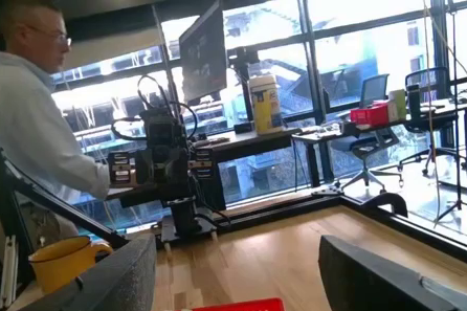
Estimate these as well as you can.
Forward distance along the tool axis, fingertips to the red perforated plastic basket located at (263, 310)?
Approx. 0.206 m.

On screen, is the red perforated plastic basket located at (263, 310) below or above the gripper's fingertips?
Below.

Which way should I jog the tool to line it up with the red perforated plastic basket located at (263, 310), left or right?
Right.

